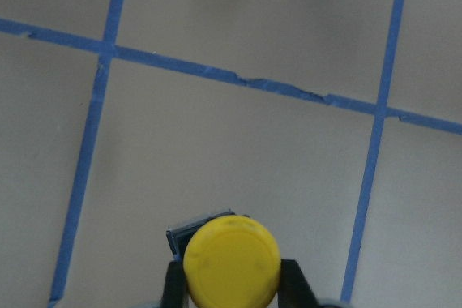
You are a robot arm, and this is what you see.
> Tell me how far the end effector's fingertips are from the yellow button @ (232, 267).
1.9 centimetres.
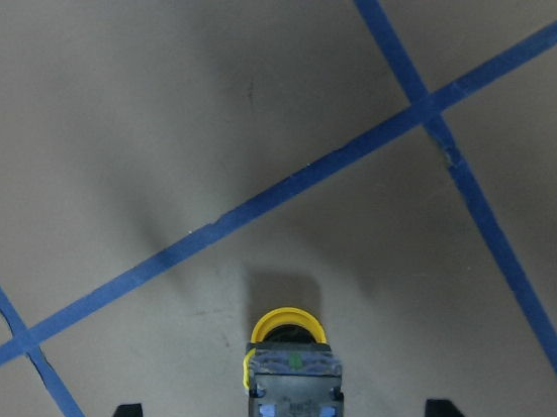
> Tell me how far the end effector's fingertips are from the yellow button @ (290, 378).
1.8 centimetres.
